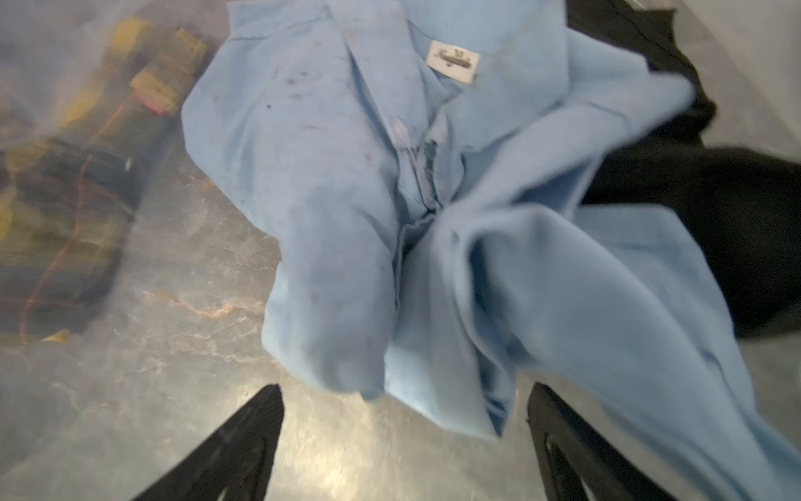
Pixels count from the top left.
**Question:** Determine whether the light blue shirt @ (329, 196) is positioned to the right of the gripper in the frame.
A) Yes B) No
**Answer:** B)

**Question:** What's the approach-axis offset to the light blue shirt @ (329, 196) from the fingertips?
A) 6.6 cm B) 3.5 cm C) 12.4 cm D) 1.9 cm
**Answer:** A)

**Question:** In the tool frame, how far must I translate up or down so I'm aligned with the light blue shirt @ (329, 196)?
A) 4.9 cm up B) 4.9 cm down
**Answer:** A)

